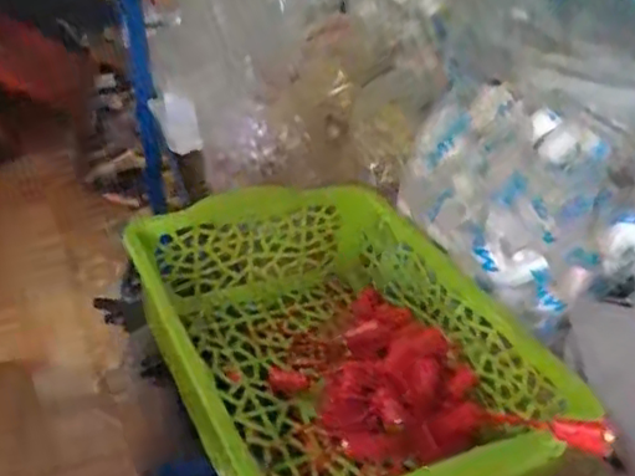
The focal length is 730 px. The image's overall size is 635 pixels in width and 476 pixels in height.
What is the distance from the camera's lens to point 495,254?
0.52 meters

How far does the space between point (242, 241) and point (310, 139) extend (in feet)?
0.49

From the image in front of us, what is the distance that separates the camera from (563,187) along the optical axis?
1.815ft

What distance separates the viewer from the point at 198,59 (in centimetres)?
72.5

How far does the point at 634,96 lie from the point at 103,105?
1697mm

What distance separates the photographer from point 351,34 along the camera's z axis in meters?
0.75

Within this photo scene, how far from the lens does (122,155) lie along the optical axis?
6.469ft

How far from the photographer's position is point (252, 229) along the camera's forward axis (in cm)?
60.7

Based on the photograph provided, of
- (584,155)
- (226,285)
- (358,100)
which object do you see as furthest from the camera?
(358,100)

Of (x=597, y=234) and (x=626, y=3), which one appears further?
(x=626, y=3)

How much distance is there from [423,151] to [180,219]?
0.20 m

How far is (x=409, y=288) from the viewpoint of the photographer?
23.78 inches

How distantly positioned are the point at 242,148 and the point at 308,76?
0.337 ft

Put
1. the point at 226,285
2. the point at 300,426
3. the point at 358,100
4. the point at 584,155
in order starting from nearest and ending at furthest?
the point at 300,426 < the point at 584,155 < the point at 226,285 < the point at 358,100

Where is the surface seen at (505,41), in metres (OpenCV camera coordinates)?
(0.165, -0.173, 0.664)

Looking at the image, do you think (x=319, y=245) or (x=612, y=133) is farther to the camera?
(x=319, y=245)

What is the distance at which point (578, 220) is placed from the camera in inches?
21.81

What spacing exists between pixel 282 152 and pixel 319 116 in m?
0.08

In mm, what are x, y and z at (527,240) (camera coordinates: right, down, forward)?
(146, 2, 532)

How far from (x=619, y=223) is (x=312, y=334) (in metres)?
0.24

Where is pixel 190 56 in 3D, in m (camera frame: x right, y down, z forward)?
(-0.126, -0.181, 0.721)

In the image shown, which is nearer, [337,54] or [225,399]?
[225,399]

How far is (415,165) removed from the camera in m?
0.60
